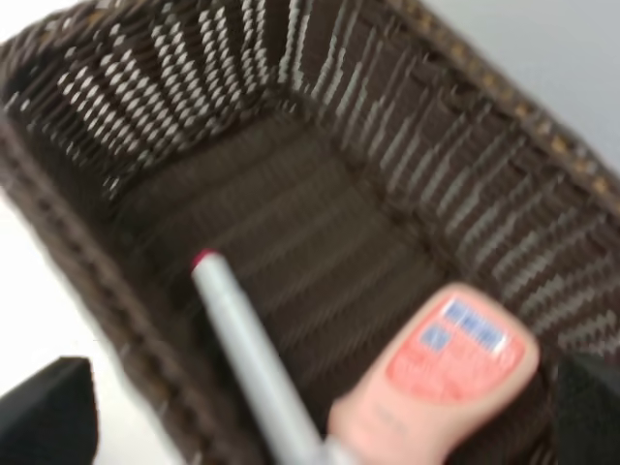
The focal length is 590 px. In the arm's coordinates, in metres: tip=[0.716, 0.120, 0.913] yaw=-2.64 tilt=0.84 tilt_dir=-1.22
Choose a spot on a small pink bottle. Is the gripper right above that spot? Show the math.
Small pink bottle: pixel (446, 378)
Going straight down, the gripper lands at: (256, 443)
Offset right in the image ~ 0.079 m
Offset up in the image ~ 0.026 m
Image right, in the arm's axes = (cos(yaw), sin(yaw)) = (cos(-2.64), sin(-2.64)) = (-0.877, -0.481)
Image up, in the arm's axes = (-sin(yaw), cos(yaw)) = (0.481, -0.877)
Move = offset right * image right + offset up * image up = 0.079 * (-0.877, -0.481) + 0.026 * (0.481, -0.877) = (-0.057, -0.061) m
New position = tip + move = (0.716, 0.120) + (-0.057, -0.061) = (0.659, 0.059) m
Length of the move = sqrt((-0.057)**2 + (-0.061)**2) = 0.083 m
Lined up (within 0.02 m)? 0.083 >= 0.02, so no
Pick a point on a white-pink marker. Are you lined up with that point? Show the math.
White-pink marker: pixel (247, 349)
Going straight down, the gripper lands at: (256, 443)
Offset right in the image ~ -0.004 m
Offset up in the image ~ 0.038 m
Image right, in the arm's axes = (cos(yaw), sin(yaw)) = (cos(-2.64), sin(-2.64)) = (-0.877, -0.481)
Image up, in the arm's axes = (-sin(yaw), cos(yaw)) = (0.481, -0.877)
Move = offset right * image right + offset up * image up = -0.004 * (-0.877, -0.481) + 0.038 * (0.481, -0.877) = (0.022, -0.031) m
New position = tip + move = (0.716, 0.120) + (0.022, -0.031) = (0.738, 0.089) m
Length of the move = sqrt(0.022**2 + (-0.031)**2) = 0.038 m
Lined up (within 0.02 m)? 0.038 >= 0.02, so no
